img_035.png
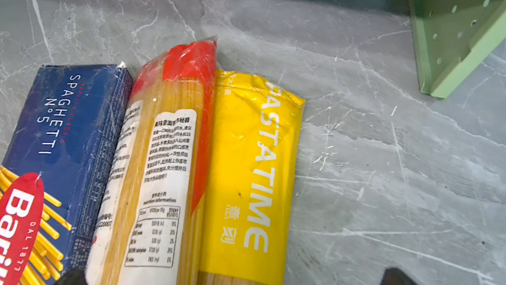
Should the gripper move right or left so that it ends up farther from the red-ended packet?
right
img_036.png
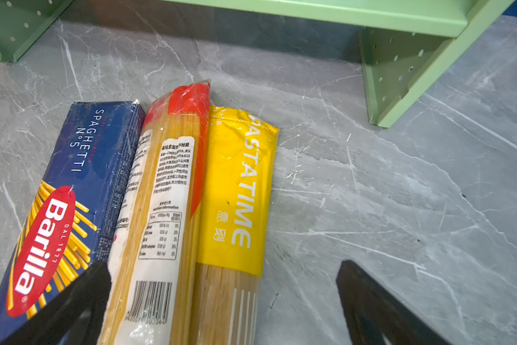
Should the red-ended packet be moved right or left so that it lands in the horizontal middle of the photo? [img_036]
right
